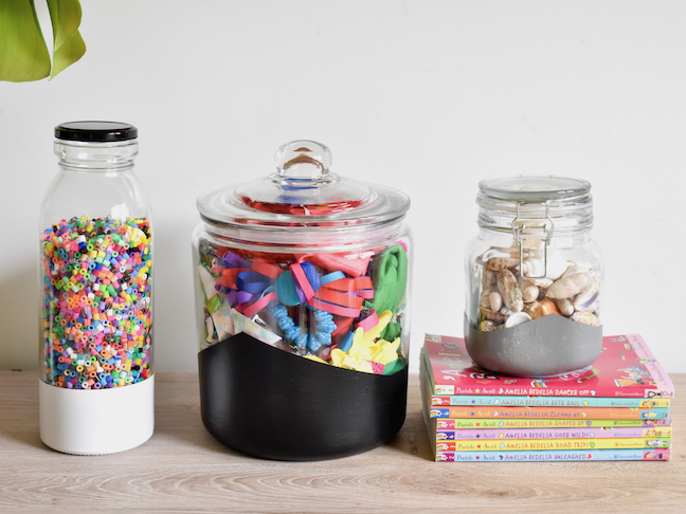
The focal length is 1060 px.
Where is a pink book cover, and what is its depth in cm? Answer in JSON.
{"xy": [591, 381], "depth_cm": 87.0}
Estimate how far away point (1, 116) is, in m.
0.998
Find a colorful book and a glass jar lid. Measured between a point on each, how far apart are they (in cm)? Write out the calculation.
Colorful book: pixel (529, 421), depth ≈ 85.9 cm
Glass jar lid: pixel (302, 196), depth ≈ 85.2 cm
Offset across the image ≈ 26.0 cm
Depth offset = 85.9 - 85.2 = 0.7 cm
Distance = sqrt(offset across the image^2 + depth offset^2) = sqrt(26.0^2 + 0.7^2) = 26.0 cm
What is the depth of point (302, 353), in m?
0.837
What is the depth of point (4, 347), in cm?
105.9
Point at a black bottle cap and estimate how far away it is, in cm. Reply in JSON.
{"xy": [95, 131], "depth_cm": 82.3}
